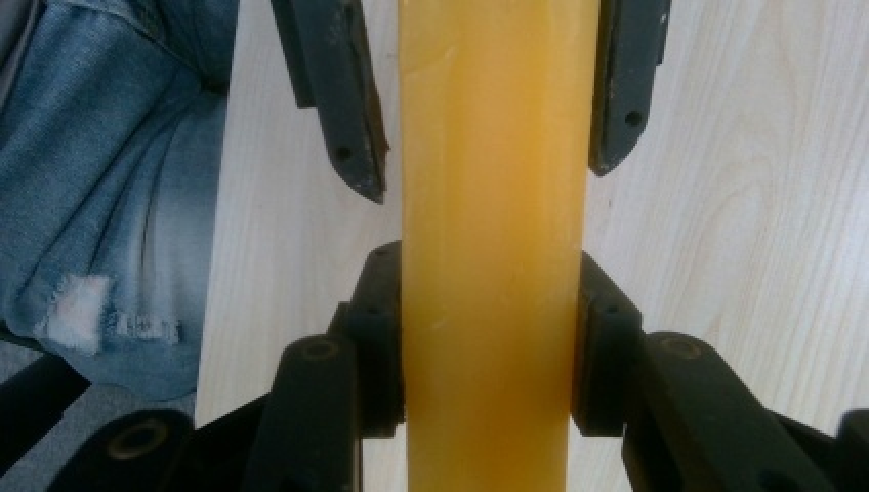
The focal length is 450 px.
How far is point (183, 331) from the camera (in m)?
0.24
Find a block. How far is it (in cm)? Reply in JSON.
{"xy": [492, 203], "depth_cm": 6.4}
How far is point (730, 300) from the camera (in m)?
0.24
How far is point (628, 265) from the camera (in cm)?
23.4
